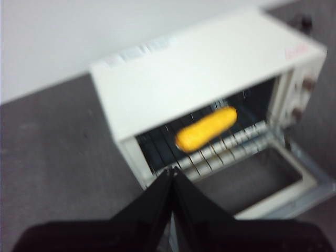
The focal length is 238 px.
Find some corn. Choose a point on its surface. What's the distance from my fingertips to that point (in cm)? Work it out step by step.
Where the fingertips would meet: pixel (173, 183), depth ≈ 12.3 cm
Corn: pixel (206, 129), depth ≈ 41.7 cm
Forward = object depth - fingertip depth = 41.7 - 12.3 = 29.4 cm
Right of the fingertips ≈ 5.9 cm
Down from the fingertips ≈ -2.4 cm
Total distance = √(forward² + right² + down²) = √(29.4² + 5.9² + (-2.4)²) = 30.1 cm
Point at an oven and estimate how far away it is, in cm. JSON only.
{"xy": [210, 62], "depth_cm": 39.2}
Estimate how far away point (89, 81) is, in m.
0.734
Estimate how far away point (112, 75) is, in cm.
41.3
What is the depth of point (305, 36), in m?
0.692
